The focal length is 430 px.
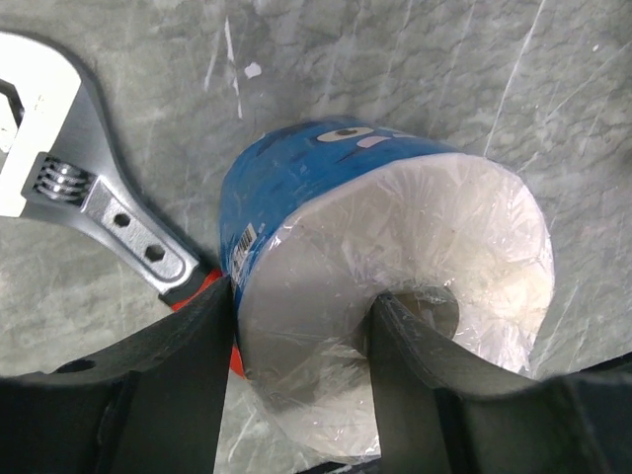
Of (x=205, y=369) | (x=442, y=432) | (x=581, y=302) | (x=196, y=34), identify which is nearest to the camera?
(x=442, y=432)

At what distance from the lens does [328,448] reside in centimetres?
13.8

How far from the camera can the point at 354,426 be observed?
5.44 inches

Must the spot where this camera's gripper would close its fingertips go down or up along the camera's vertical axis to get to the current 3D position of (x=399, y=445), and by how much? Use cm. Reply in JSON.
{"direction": "down", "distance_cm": 2.3}

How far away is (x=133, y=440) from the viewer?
0.062 meters

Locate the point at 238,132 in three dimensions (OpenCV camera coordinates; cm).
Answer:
(-3.6, -4.9, 20.0)

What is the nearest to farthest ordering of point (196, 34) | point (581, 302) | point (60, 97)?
point (60, 97) → point (196, 34) → point (581, 302)

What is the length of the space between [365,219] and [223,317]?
0.154 ft

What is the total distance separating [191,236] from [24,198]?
0.229 ft

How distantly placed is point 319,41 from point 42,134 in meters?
0.122

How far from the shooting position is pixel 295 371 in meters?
0.125

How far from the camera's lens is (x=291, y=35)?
192 mm

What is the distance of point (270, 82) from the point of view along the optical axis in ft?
0.644

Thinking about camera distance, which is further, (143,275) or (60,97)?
(143,275)

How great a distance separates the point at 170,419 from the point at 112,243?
0.132 metres

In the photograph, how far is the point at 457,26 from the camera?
21.5 centimetres

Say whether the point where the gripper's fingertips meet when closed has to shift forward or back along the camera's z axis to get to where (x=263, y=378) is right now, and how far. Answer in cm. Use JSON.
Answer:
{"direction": "back", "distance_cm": 2.6}

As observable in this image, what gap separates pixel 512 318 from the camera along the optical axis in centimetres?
14.3

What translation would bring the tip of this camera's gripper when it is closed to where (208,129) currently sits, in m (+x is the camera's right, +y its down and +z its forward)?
(-0.044, -0.067, 0.046)

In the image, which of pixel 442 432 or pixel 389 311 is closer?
pixel 442 432

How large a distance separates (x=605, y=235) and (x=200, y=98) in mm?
292

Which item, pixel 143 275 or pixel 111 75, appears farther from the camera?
pixel 143 275

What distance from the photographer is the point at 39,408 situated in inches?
1.77

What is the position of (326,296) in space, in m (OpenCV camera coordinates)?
(0.003, 0.017, 0.120)

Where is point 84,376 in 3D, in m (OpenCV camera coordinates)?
(-0.035, 0.021, 0.064)

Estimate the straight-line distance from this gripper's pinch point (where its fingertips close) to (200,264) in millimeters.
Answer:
75

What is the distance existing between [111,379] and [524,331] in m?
0.133
